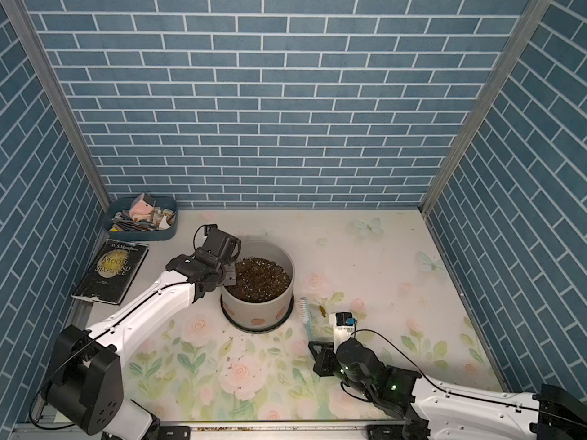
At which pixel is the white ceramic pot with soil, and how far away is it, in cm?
(263, 295), 88.5 cm
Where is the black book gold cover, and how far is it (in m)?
(109, 277), 1.019 m
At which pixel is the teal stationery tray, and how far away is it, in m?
(128, 220), 1.148 m
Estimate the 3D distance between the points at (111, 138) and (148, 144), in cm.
11.3
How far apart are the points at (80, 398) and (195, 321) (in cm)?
51.3
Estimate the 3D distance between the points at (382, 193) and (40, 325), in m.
1.162
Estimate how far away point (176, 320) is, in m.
0.946
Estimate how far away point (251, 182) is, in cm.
117.8
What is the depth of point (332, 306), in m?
0.978
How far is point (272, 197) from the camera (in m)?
1.244
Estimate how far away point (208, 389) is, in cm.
82.9
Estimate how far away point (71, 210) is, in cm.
101.9
